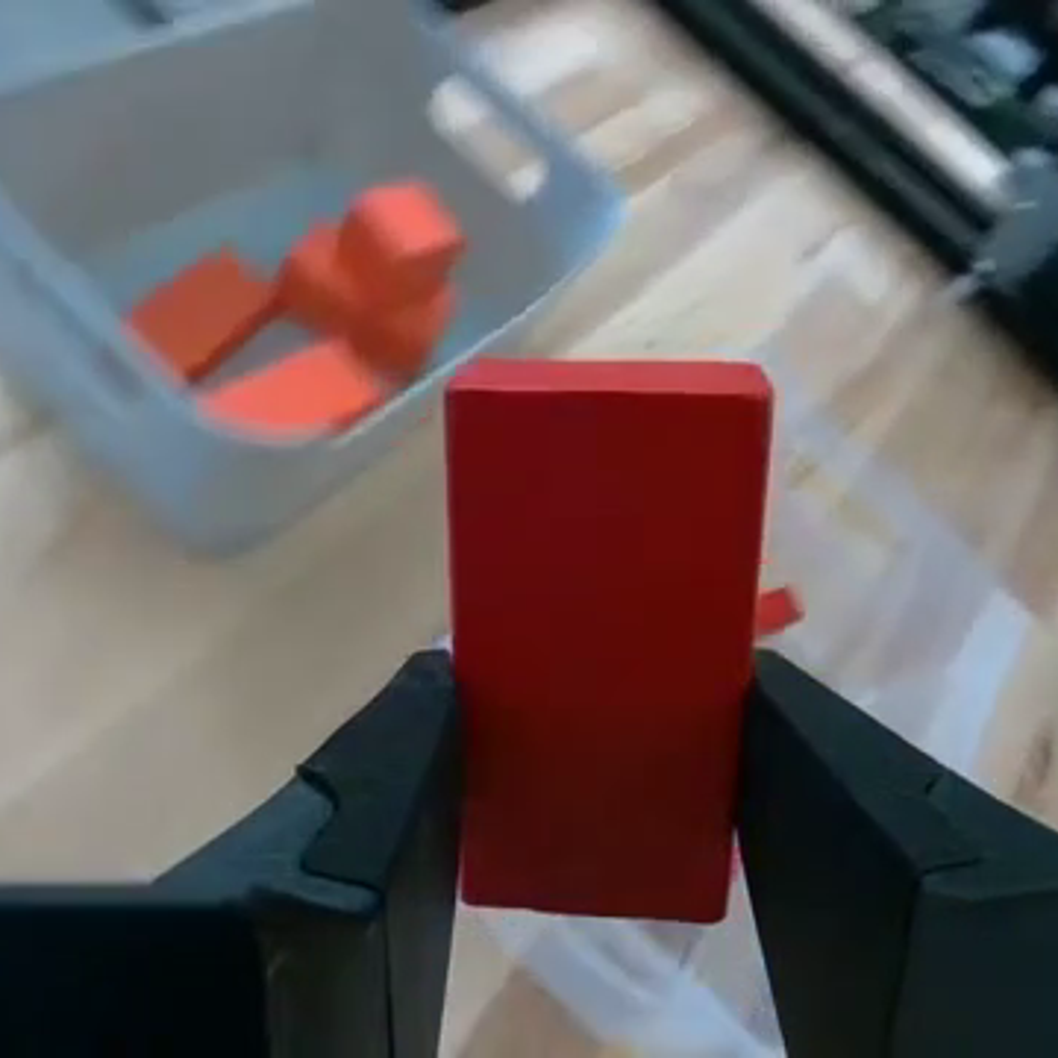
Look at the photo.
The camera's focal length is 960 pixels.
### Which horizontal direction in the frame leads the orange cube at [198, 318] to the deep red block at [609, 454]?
right

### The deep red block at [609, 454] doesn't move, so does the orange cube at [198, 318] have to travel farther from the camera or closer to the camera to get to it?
closer

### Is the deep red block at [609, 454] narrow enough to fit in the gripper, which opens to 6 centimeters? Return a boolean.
True

